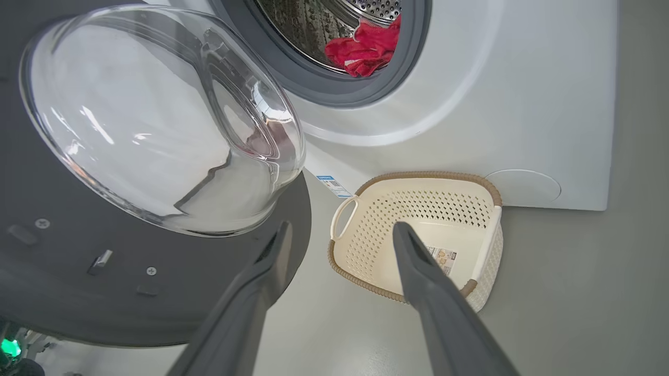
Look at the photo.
Looking at the spot at x=227, y=244 and the latch @ x=100, y=261, what sits nearer the lens is the latch @ x=100, y=261.
Looking at the spot at x=373, y=308 and the spot at x=314, y=118, what sits nearer the lens is the spot at x=314, y=118.
Looking at the spot at x=113, y=188 and the spot at x=310, y=109, what sits nearer the lens is the spot at x=113, y=188.
Looking at the spot at x=431, y=185 and the spot at x=55, y=210, what sits nearer the lens is the spot at x=55, y=210.
The straight-line distance between the spot at x=373, y=308 and the latch @ x=100, y=261 is 0.52 m.
